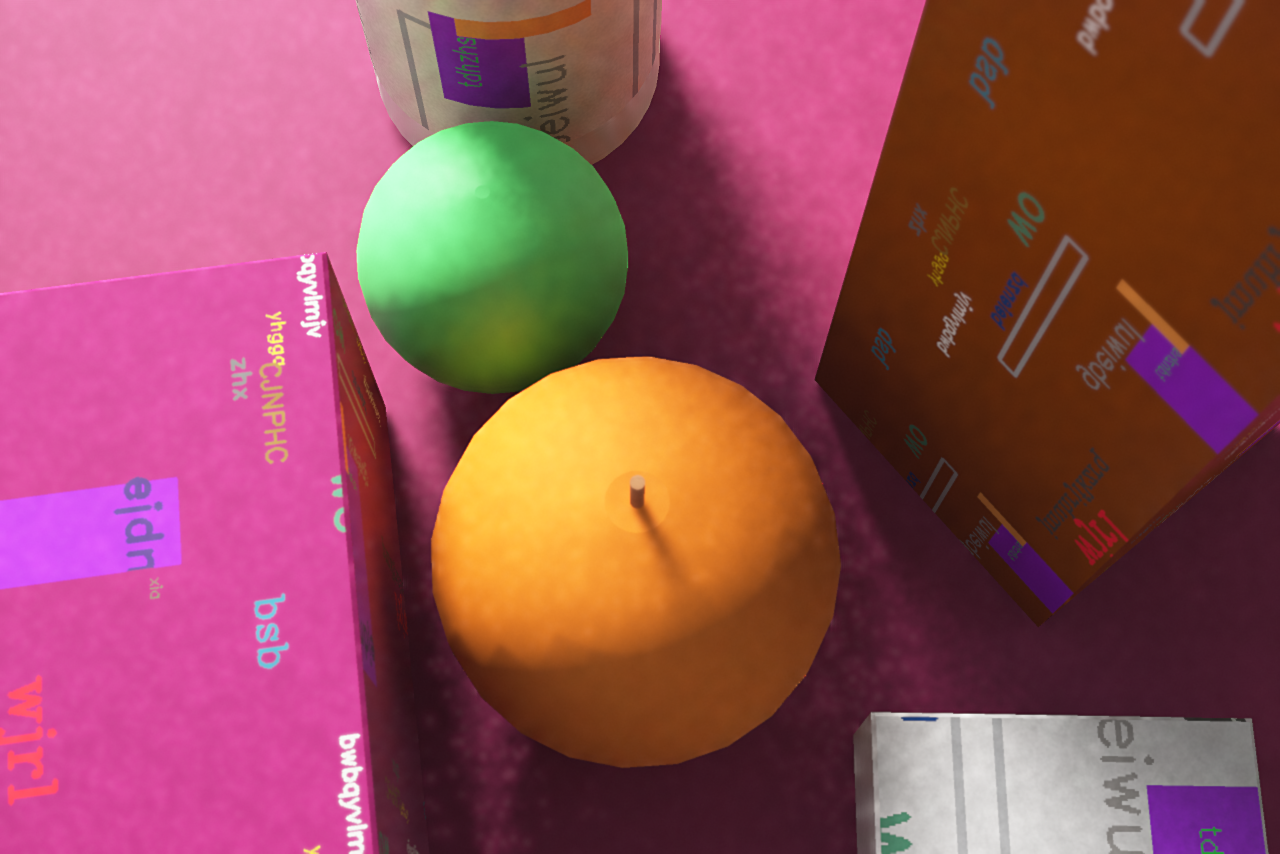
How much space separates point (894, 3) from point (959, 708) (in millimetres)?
175

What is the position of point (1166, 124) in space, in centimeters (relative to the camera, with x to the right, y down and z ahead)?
(6.5, -3.8, 19.6)

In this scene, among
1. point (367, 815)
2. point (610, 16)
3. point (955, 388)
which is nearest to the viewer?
point (367, 815)

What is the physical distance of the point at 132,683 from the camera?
0.252 meters

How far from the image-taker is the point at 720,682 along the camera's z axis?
0.272 meters

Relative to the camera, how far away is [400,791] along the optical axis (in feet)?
0.927

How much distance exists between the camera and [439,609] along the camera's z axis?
0.292m

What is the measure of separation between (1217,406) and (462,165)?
152 millimetres

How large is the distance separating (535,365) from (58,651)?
0.109m

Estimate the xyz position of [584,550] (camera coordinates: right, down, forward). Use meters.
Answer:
(-0.009, 0.021, 0.267)

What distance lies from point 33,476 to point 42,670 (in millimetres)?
33

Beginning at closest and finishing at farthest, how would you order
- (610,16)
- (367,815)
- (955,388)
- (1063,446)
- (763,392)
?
(367,815)
(1063,446)
(955,388)
(610,16)
(763,392)

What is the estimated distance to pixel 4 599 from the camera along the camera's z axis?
0.257 metres

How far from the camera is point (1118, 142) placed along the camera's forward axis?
0.206 metres

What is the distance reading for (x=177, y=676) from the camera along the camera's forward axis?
0.830 feet

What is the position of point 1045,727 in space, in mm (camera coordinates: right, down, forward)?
(77, 57, 301)

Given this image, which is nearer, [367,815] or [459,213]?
[367,815]

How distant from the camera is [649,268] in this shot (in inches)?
14.34

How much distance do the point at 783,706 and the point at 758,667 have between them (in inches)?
2.23

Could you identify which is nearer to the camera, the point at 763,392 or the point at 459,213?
the point at 459,213

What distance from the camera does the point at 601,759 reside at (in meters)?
0.289

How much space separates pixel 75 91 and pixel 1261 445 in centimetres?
28.8

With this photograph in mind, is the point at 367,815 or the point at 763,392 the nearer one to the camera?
the point at 367,815
